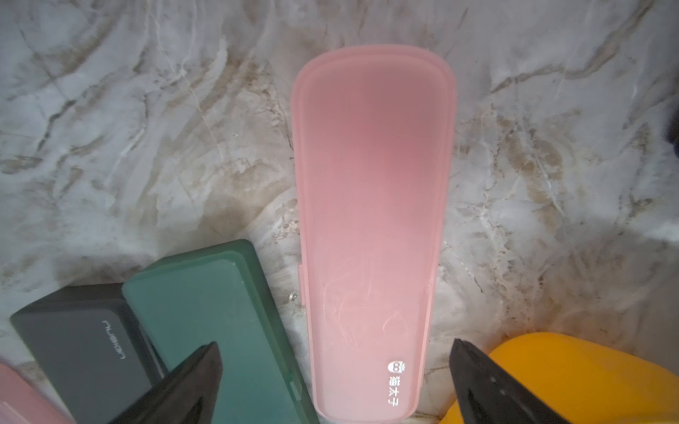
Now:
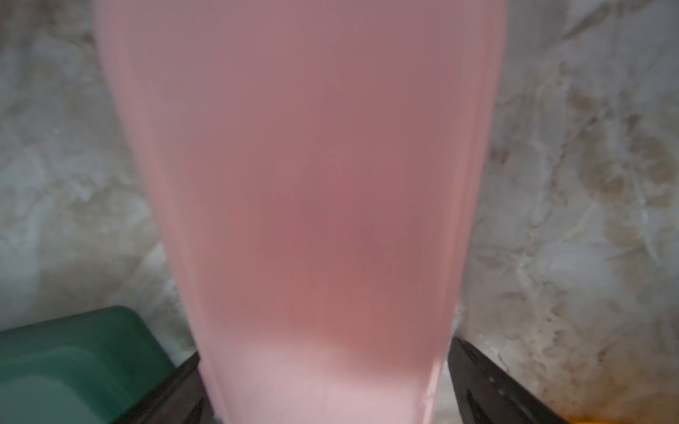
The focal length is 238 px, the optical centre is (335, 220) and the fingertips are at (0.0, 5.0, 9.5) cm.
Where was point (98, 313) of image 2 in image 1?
[232, 243]
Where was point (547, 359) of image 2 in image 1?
[506, 282]
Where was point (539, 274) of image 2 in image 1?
[494, 220]
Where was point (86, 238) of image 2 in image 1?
[235, 194]
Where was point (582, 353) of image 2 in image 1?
[528, 278]
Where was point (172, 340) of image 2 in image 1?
[270, 263]
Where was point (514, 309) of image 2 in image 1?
[481, 244]
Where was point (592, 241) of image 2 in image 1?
[522, 199]
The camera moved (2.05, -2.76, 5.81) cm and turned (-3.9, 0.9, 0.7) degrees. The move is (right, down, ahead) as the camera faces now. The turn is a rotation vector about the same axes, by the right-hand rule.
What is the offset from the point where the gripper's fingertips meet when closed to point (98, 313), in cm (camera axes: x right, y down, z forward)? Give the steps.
Match in image 1: (232, 243)
Lens distortion: small
Corrected for the turn = (232, 243) rotated by (3.9, -0.9, -0.7) degrees = (228, 228)
Parallax in x = 228 - 98 = 130 px
Pixels from centre = 228 - 335 = -107 px
Depth = (focal length · move right - pixels from centre · move ahead) / parallax = (238 · 2.05 - (-107) · 5.81) / 130 = (487.9 - (-621.67)) / 130 = 1109.57 / 130 = 8.5 cm
Right of the camera ≈ -8.6 cm
Down from the camera ≈ 3.1 cm
From the fingertips = (right, down, depth) - fingertips = (-8.6, 3.1, 8.5) - (0.0, 5.0, 9.5) = (-8.6, -1.9, -1.0) cm
Between the fingers? no
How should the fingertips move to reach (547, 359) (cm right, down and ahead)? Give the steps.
Match in image 1: (506, 282)
Lens distortion: small
Corrected for the turn = (506, 282) rotated by (3.9, -0.9, -0.7) degrees = (499, 262)
Parallax in y = 262 - 359 = -97 px
Pixels from centre = 262 - 220 = 42 px
Depth = (focal length · move down - pixels from centre · move ahead) / parallax = (238 · (-2.76) - 42 · 5.81) / (-97) = (-656.88 - 244.02) / (-97) = -900.9 / (-97) = 9.3 cm
Right of the camera ≈ 8.3 cm
Down from the camera ≈ 5.1 cm
From the fingertips = (right, down, depth) - fingertips = (8.3, 5.1, 9.3) - (0.0, 5.0, 9.5) = (8.3, 0.1, -0.2) cm
Between the fingers? no
